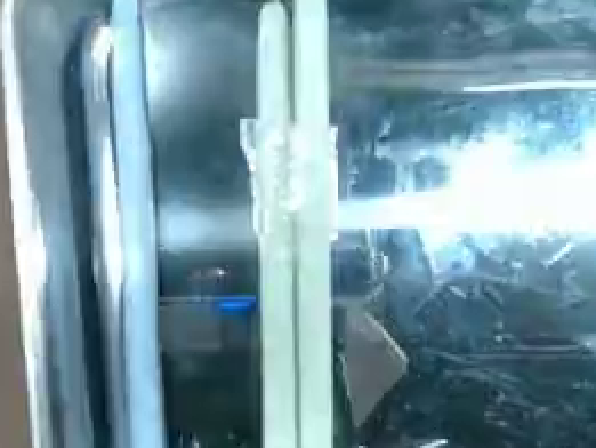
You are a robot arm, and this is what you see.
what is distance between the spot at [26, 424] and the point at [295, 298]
approximately 6.2cm

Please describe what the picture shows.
The picture shows a close view of a shiny, reflective surface with strong glare, crossed by long pale strips that have a clear, tape-like piece over them.

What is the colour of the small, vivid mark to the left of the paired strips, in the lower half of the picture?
Bright blue

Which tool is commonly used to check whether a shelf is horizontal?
A spirit level

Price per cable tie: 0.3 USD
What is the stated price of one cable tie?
The stated price of one cable tie is 0.3 USD.

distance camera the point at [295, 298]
approximately 15.8cm

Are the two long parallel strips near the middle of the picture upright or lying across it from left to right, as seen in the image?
Upright in the image

